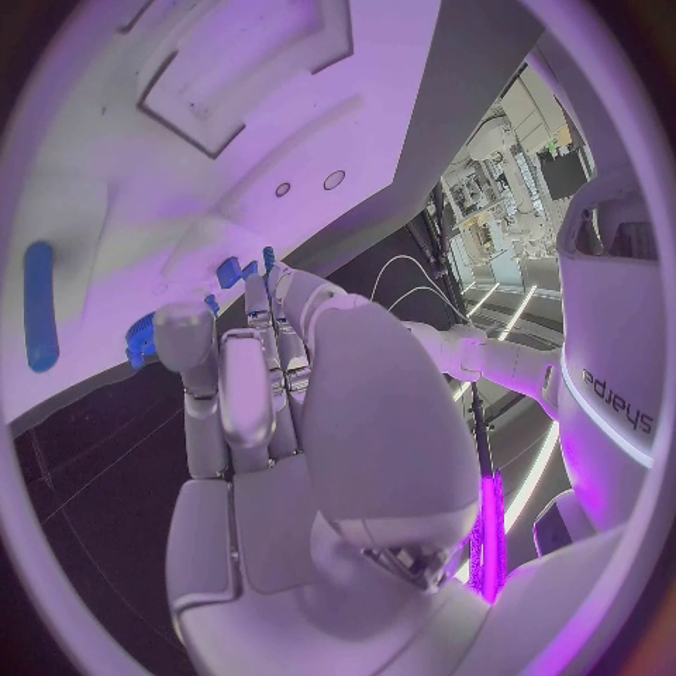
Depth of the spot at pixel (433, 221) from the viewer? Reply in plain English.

In this image, the depth of the spot at pixel (433, 221) is roughly 64.2 centimetres.

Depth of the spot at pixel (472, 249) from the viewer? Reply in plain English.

In this image, the depth of the spot at pixel (472, 249) is roughly 264.0 centimetres.

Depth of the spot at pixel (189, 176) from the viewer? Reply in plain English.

In this image, the depth of the spot at pixel (189, 176) is roughly 7.0 centimetres.

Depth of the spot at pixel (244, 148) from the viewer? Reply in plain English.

In this image, the depth of the spot at pixel (244, 148) is roughly 7.7 centimetres.

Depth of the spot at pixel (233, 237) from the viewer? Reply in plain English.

In this image, the depth of the spot at pixel (233, 237) is roughly 14.4 centimetres.

